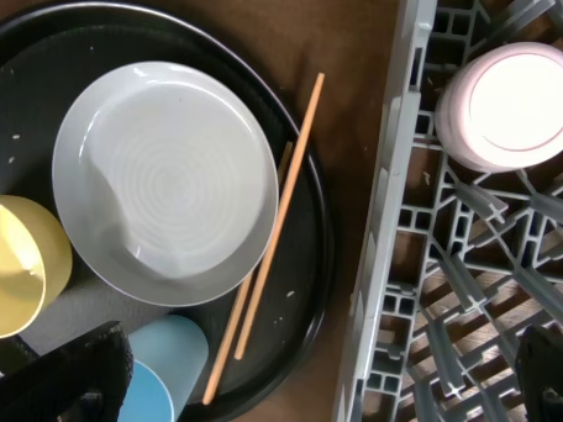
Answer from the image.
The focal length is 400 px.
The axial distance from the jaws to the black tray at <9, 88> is 10 in.
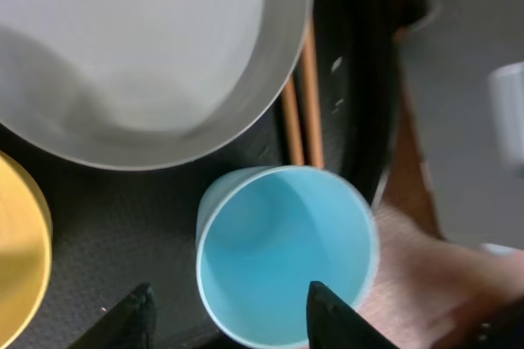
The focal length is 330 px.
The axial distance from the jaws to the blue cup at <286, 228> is 4 in.
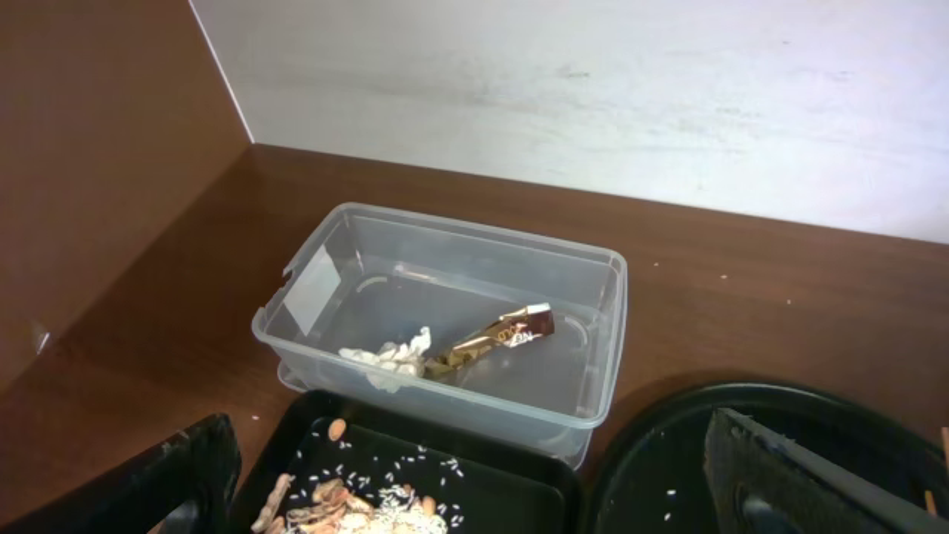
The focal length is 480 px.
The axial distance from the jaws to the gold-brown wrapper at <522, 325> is 14 in.
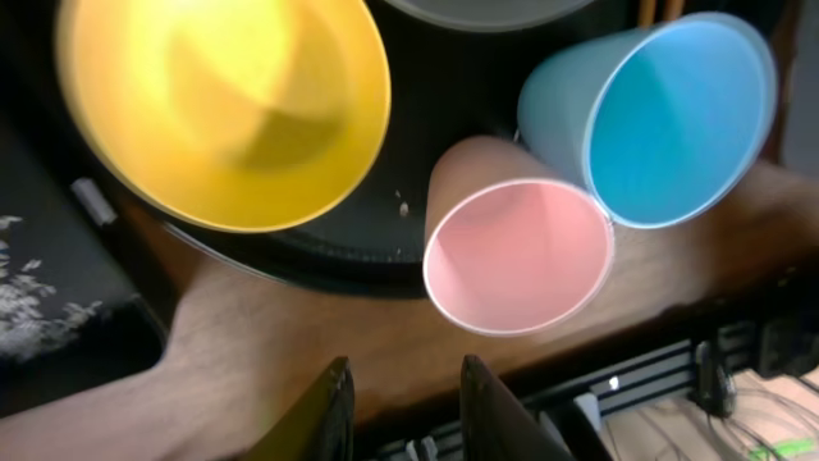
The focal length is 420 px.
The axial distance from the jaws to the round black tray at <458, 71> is 6 in.
